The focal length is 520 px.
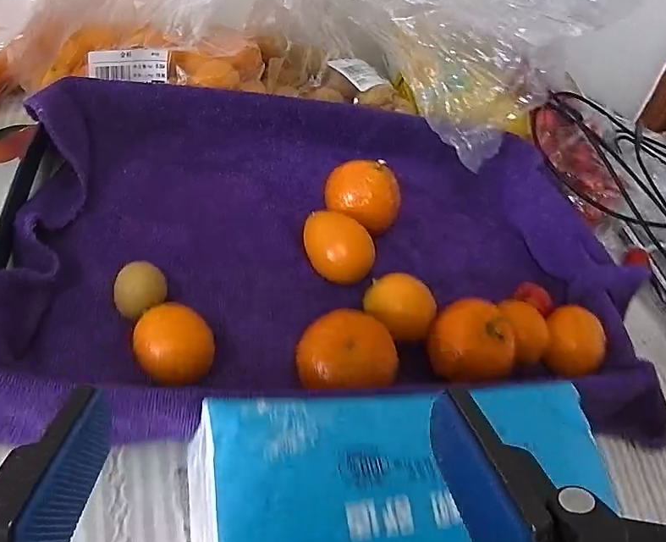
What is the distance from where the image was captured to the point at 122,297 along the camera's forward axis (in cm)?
21.1

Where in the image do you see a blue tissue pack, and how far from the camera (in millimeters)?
[366,527], 139 millimeters

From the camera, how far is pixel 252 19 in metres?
0.288

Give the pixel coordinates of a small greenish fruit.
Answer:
(140, 288)

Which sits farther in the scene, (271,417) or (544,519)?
(271,417)

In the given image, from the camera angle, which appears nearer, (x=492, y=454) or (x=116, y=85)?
(x=492, y=454)

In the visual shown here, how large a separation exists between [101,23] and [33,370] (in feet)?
0.654

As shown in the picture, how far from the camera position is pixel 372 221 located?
284 mm

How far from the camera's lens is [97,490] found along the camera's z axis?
17.4 cm

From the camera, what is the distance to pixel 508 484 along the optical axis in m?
0.079

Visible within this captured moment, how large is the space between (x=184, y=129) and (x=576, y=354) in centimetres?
26.4

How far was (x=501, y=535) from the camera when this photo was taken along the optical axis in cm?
7.6

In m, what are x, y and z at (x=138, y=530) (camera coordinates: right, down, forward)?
(-0.071, 0.099, 0.170)

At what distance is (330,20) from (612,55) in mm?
432

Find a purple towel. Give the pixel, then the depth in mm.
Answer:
(213, 178), 296 mm

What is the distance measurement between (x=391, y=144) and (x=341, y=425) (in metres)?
0.237

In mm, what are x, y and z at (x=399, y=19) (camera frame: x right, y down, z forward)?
(43, -150, 287)

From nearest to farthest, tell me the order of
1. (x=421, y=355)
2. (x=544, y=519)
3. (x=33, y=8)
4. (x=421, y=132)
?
(x=544, y=519) < (x=33, y=8) < (x=421, y=355) < (x=421, y=132)

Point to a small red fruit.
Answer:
(534,295)

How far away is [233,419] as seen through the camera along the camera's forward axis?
0.152 meters

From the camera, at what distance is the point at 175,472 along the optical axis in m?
0.189
